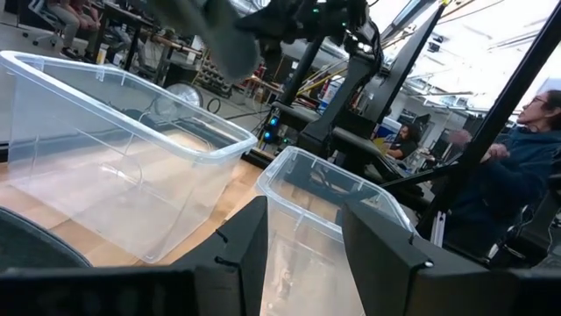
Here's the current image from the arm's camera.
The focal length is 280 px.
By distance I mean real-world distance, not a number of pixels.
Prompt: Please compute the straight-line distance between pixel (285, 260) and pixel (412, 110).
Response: About 4227 mm, straight-line.

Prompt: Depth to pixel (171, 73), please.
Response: Maybe 2918 mm.

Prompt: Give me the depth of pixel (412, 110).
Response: I'd say 4009 mm.

